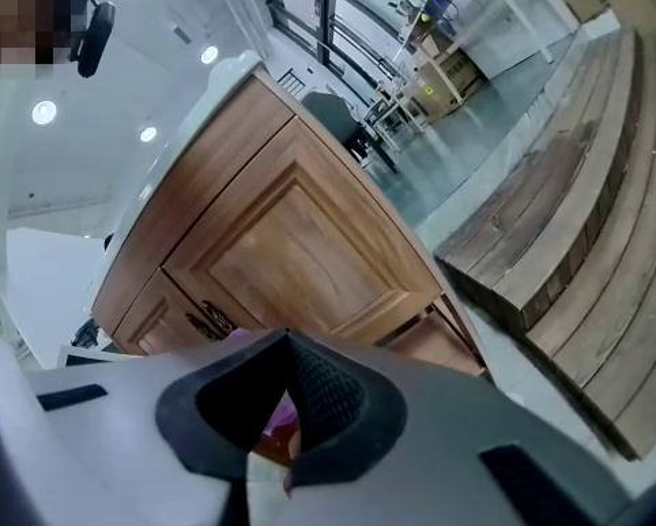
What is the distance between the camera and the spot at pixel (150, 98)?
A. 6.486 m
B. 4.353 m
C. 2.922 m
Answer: C.
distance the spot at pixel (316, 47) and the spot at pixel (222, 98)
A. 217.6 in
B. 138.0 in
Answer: A.
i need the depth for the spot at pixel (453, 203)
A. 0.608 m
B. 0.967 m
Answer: A.
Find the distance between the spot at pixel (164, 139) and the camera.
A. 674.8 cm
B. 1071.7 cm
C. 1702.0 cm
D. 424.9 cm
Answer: D.
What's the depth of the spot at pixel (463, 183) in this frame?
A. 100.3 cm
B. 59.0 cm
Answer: B.
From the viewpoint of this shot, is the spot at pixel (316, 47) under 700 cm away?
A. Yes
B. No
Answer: A.
